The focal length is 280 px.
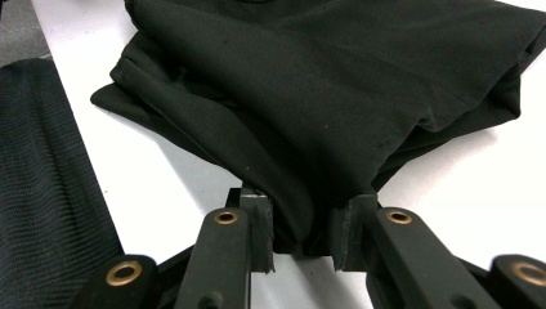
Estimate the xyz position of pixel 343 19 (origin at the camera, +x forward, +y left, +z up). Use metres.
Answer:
(0.156, -0.040, 0.075)

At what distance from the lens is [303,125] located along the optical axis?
0.087 metres

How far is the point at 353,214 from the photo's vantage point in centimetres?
7.3

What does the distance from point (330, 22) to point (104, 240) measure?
0.744 ft

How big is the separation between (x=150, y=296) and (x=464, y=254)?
0.417 ft

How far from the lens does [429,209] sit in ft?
0.424

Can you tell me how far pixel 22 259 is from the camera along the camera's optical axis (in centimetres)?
19.2

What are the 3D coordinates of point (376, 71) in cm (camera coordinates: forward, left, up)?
(11.9, -4.4, 3.5)

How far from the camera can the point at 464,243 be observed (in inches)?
4.81

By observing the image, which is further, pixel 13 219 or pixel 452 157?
pixel 13 219

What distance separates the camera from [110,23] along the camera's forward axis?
0.580ft

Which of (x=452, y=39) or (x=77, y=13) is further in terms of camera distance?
(x=77, y=13)

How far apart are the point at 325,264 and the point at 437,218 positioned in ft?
0.202

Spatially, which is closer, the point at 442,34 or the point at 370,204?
the point at 370,204

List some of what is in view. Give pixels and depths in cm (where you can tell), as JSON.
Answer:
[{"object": "cloth", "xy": [322, 90]}, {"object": "dark sleeve", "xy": [44, 193], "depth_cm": 21.8}]

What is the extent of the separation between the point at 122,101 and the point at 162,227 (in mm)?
62

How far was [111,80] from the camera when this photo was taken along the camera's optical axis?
0.155m

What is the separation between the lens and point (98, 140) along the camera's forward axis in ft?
0.451
